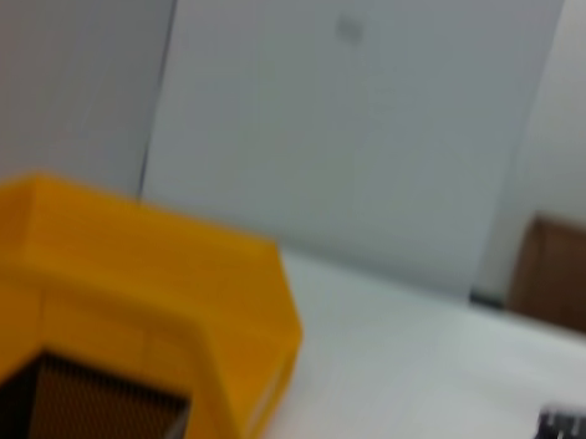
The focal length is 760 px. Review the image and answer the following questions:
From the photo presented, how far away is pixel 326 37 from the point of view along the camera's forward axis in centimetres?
81.7

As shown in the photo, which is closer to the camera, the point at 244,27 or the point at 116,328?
the point at 116,328

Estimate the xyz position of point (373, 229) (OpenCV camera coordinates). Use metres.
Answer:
(0.090, 0.011, 0.845)

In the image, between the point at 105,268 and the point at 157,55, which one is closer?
the point at 105,268

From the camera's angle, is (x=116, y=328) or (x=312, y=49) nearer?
(x=116, y=328)

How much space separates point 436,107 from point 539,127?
175.1 centimetres

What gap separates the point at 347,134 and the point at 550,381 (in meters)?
0.320

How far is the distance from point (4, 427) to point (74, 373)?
3.5cm

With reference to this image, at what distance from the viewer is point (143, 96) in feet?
2.698

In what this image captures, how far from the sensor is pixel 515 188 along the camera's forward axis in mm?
2515

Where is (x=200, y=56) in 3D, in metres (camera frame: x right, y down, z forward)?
(-0.104, -0.185, 0.848)

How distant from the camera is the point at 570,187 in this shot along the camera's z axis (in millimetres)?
2468

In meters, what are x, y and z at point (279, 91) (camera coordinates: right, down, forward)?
(-0.015, -0.143, 0.838)

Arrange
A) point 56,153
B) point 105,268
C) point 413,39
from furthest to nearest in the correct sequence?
point 413,39 > point 56,153 > point 105,268

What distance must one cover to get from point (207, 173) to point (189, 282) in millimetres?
354

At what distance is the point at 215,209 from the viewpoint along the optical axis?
34.61 inches

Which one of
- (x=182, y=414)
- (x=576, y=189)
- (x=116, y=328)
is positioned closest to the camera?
(x=182, y=414)

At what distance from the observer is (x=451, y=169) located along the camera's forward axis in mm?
816

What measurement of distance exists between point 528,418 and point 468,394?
1.97 inches

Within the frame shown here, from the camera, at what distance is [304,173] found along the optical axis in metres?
0.850

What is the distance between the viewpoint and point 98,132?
2.451 feet

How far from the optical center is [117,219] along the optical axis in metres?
0.537

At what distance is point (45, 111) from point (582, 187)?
214.0 centimetres
